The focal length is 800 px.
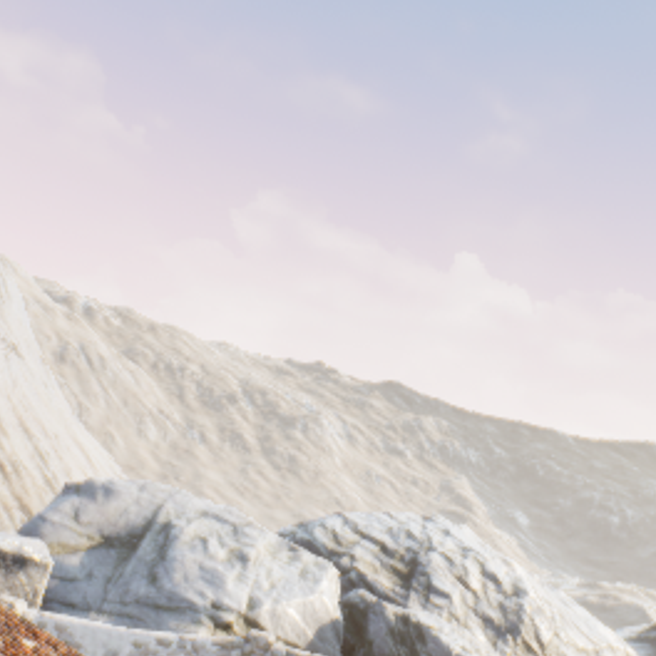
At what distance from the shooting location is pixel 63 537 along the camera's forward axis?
24244mm

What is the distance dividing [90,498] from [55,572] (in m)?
3.69

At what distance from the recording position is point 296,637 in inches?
915

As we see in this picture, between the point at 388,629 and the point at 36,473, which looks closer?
the point at 388,629

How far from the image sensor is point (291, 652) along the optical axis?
20.8 meters

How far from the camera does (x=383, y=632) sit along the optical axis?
2426 centimetres

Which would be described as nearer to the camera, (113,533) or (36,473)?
(113,533)

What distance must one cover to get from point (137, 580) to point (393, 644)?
24.7 feet

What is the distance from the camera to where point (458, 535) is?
35.9 m

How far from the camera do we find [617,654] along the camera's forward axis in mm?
34744

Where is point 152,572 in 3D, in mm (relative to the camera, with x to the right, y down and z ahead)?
(-4600, 6531, 22938)

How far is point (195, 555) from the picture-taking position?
2379 centimetres

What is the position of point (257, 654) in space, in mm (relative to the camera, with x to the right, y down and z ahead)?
(-1582, 7881, 20572)

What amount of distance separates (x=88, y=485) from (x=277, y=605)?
24.9 feet

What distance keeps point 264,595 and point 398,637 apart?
434 cm

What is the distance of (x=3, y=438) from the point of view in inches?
1728

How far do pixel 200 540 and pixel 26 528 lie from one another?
4844mm

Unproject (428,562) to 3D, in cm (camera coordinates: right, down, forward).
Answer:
(400, 876, 3088)

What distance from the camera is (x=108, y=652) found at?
64.2 ft

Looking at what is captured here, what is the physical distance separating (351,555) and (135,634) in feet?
36.7
